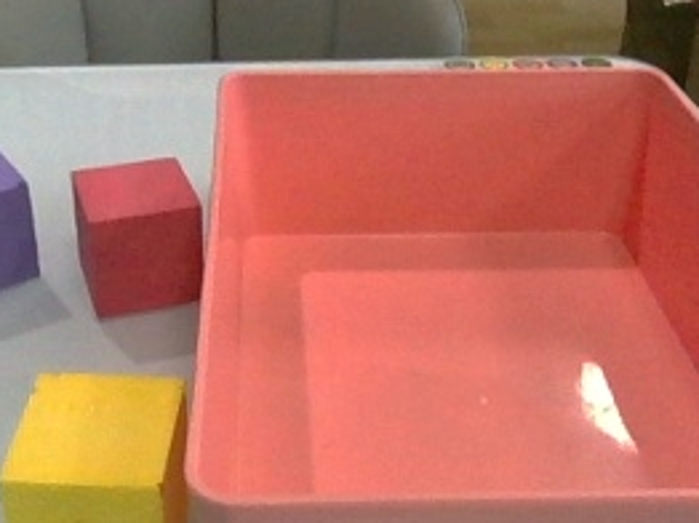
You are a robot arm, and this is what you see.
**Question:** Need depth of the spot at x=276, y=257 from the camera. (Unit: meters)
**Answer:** Maybe 0.619 m.

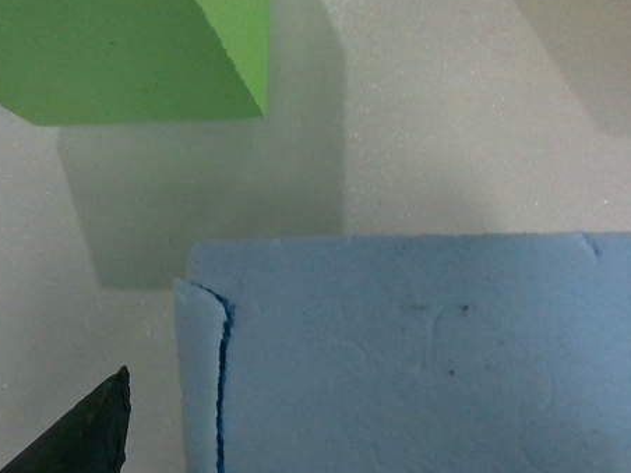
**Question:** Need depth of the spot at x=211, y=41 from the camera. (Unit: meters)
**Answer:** Maybe 0.107 m.

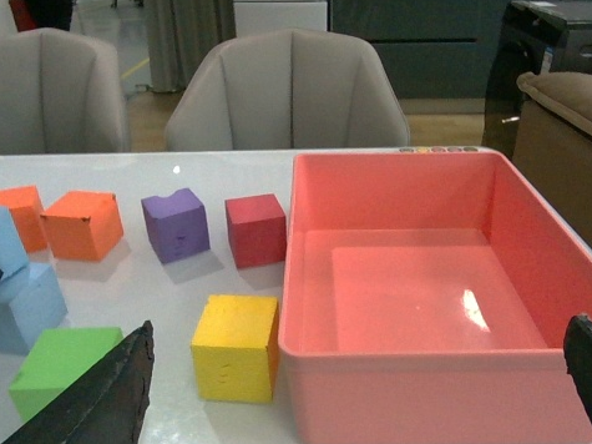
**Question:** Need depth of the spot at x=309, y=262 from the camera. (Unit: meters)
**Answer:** Maybe 0.580 m.

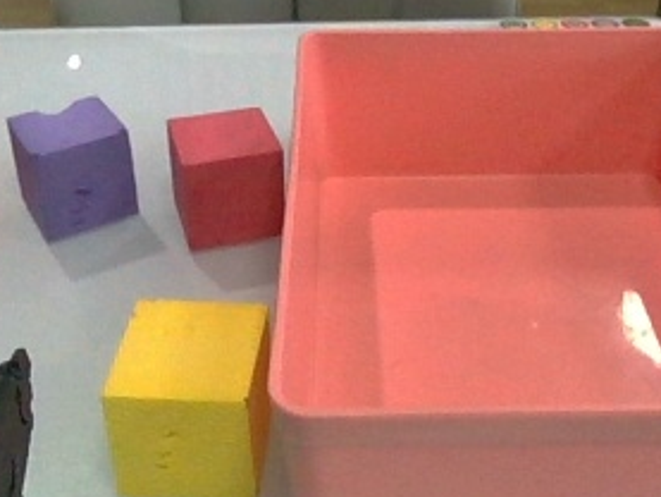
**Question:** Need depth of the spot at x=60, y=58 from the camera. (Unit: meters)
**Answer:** Maybe 0.811 m.

